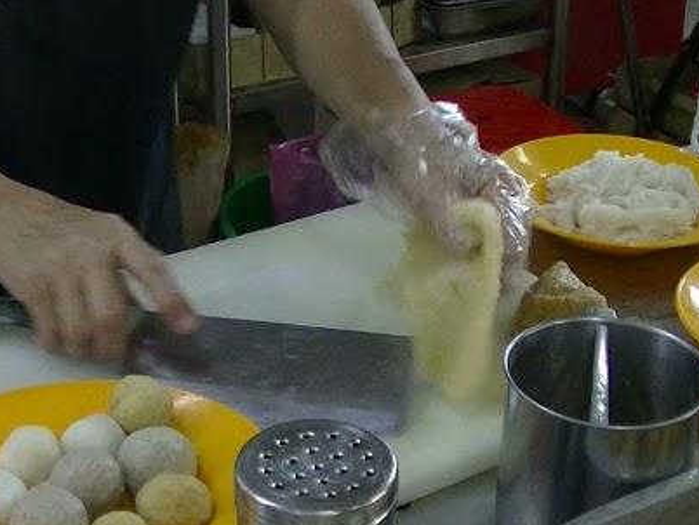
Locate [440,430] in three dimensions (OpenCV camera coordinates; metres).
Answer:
(0.07, 0.13, 0.99)

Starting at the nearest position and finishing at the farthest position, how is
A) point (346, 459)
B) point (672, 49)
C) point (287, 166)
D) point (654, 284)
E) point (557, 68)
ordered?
point (346, 459), point (654, 284), point (287, 166), point (557, 68), point (672, 49)

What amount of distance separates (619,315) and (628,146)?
33 cm

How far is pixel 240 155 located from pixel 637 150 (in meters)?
1.34

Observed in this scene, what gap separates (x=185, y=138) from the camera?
202 centimetres

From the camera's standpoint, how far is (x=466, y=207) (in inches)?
42.6

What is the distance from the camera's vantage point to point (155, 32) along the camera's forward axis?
4.28ft

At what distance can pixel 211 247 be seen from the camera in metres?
1.26

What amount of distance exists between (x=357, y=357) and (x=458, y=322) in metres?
0.09

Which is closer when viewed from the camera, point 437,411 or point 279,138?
point 437,411

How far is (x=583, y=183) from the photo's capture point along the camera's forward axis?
1.30 m

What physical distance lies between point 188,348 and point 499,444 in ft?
0.87

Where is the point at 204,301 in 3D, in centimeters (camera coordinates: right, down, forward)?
(-13, 4, 119)

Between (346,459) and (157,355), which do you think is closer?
(346,459)

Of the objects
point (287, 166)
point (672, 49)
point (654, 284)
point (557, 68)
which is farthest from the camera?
point (672, 49)

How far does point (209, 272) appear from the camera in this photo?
1229 millimetres

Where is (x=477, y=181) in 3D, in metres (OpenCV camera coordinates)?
(0.11, -0.07, 1.15)

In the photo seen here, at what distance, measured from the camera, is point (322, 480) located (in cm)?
74

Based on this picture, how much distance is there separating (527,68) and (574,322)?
7.26 ft

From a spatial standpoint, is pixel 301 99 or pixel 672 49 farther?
pixel 672 49

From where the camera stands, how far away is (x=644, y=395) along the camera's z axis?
2.99 ft

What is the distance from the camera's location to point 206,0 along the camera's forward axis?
2200mm

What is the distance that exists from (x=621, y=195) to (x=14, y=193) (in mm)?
586
